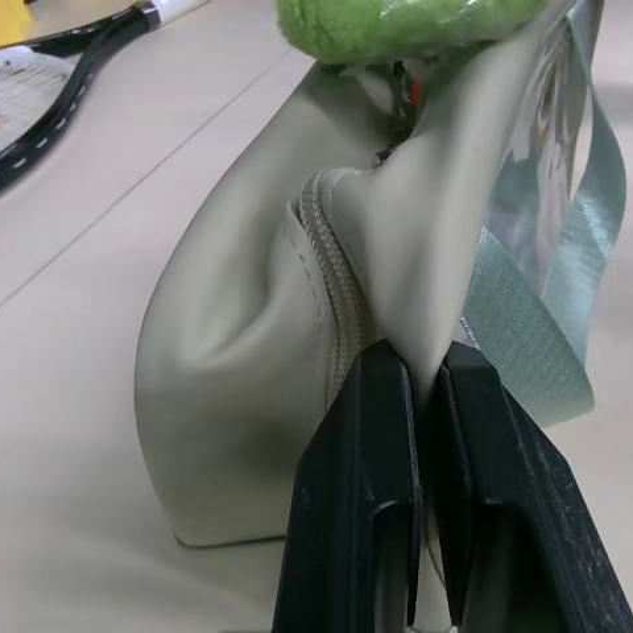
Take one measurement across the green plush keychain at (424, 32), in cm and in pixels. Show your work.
True span ≈ 5.3 cm
Edge pixels: (284, 32), (508, 32)
Span in pixels = 508 − 284 = 224 px
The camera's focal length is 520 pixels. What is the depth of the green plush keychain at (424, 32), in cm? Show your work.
Depth = focal length × true span / span in pixels = 520 × 5.3 / 224 = 12.3 cm
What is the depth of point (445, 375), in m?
0.076
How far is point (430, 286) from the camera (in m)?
0.085
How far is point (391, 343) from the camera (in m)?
0.085
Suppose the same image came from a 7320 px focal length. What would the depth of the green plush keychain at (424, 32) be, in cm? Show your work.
Depth = focal length × true span / span in pixels = 7320 × 5.3 / 224 = 173.2 cm
